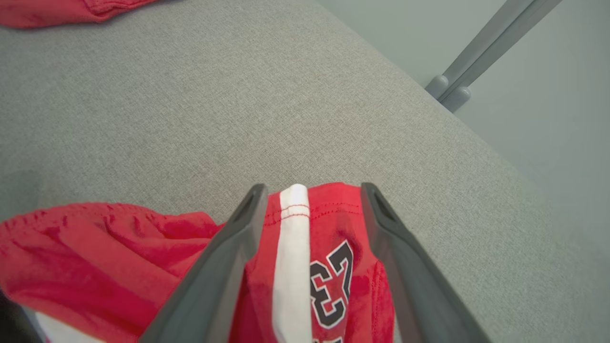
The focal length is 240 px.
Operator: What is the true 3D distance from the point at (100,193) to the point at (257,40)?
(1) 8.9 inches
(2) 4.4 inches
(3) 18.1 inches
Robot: (1)
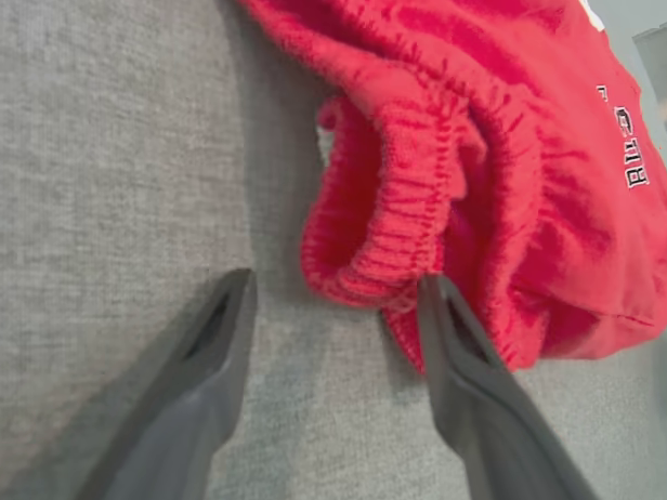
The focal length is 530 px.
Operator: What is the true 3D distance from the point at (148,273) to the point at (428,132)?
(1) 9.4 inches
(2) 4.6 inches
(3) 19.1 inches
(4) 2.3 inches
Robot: (4)
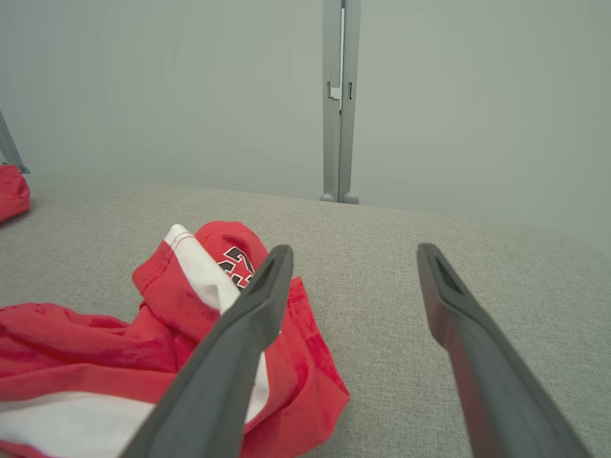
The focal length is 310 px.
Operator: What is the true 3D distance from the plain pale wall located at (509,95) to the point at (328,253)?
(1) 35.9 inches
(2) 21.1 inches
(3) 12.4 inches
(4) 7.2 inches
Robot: (2)
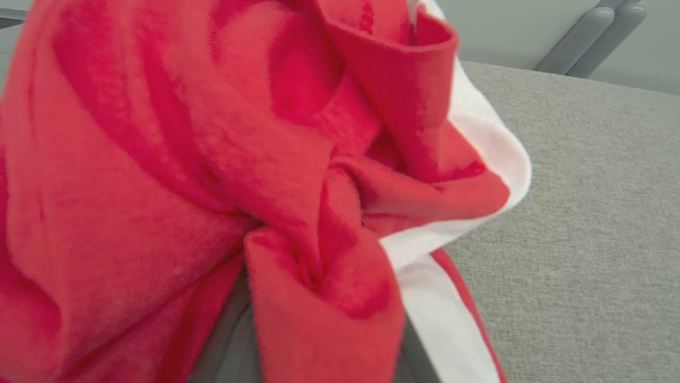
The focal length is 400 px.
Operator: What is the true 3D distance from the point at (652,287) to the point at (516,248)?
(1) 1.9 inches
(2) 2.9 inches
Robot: (2)
